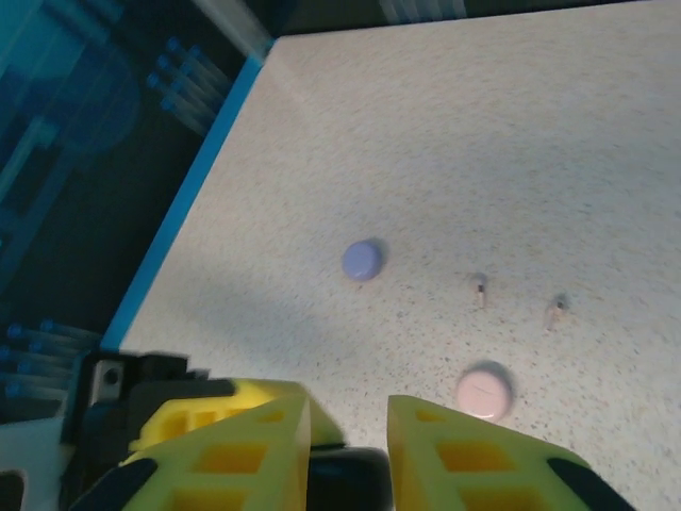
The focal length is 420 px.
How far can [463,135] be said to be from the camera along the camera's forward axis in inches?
20.10

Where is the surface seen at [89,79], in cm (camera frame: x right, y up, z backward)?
(-39.2, 28.1, -64.1)

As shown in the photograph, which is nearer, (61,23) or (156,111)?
(61,23)

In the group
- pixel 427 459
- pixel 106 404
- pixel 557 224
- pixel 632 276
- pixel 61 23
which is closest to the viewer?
pixel 427 459

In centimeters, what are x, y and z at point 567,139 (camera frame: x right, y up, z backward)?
(24.2, 12.8, -44.3)

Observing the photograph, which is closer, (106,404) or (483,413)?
(106,404)

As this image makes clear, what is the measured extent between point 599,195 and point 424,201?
183 mm

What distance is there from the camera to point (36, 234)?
25.01 inches

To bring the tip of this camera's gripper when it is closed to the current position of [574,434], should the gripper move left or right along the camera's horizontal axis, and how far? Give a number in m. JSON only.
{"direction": "right", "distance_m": 0.195}

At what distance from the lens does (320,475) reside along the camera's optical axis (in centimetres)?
10.0

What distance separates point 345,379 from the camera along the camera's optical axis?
0.474 meters

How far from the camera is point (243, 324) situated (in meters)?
0.581

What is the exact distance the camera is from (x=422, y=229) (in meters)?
0.492

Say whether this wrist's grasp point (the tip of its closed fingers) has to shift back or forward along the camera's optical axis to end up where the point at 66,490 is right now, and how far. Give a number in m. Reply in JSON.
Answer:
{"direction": "forward", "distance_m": 0.047}

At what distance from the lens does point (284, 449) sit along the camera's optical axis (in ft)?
0.220

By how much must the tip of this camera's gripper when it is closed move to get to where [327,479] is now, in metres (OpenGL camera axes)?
(-0.005, -0.018, -0.007)

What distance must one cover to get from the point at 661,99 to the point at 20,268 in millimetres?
856

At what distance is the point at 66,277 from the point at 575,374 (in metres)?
0.737

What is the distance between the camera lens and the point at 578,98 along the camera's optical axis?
454 mm

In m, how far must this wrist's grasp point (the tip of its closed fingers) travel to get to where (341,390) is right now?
0.394

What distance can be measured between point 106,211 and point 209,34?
0.376 m

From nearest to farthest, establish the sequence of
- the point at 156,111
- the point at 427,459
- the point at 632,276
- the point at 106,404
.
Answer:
the point at 427,459, the point at 106,404, the point at 632,276, the point at 156,111

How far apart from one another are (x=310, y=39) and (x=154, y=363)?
2.357 ft

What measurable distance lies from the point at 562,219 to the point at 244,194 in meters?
0.469

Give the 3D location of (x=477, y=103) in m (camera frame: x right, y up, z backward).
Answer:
(0.169, 0.195, -0.517)

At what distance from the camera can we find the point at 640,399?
0.336 metres
